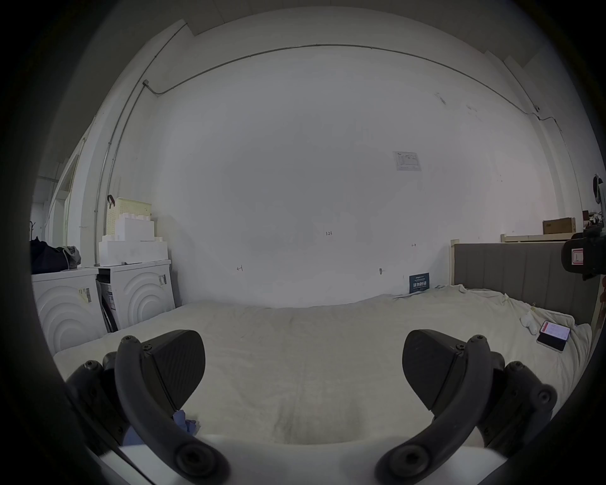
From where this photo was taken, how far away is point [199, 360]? Approx. 0.07 m
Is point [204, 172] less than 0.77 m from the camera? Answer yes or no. No
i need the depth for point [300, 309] Approx. 1.04 m
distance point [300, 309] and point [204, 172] Approx. 1.30 m
